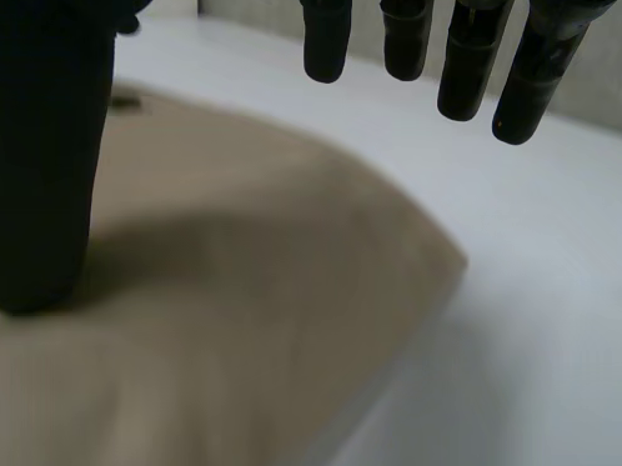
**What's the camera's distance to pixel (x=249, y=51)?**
The depth is 654 millimeters.

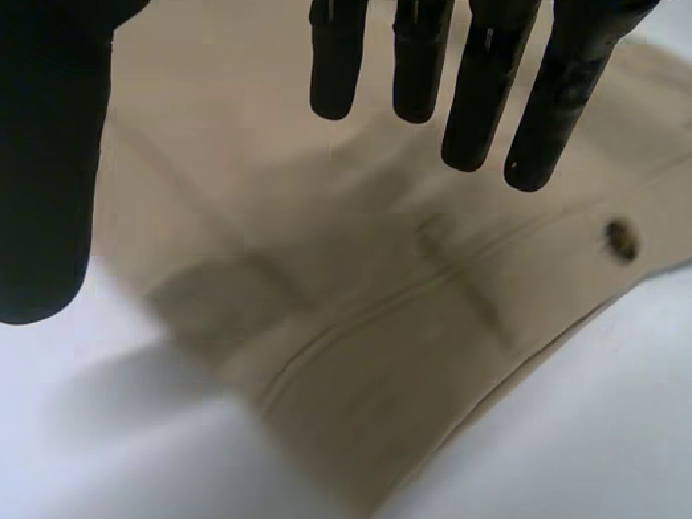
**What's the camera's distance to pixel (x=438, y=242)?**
The depth is 206 millimeters.

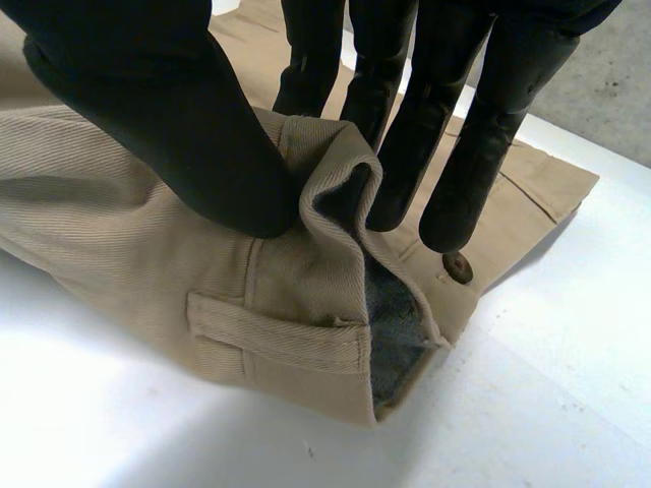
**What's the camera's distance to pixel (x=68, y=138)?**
The depth is 109 millimeters.

